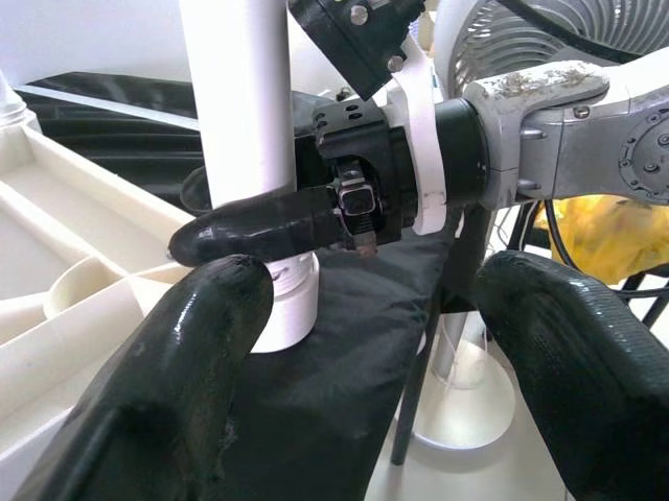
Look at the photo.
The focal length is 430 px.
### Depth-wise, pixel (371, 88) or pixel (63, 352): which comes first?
pixel (371, 88)

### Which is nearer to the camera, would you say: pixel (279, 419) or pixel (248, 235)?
pixel (248, 235)

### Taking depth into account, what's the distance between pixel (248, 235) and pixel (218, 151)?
0.037 m

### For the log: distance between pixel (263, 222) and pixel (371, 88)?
0.064 m

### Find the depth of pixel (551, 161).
0.160 m

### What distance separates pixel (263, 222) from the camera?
0.156 m

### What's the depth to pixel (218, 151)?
0.163 m

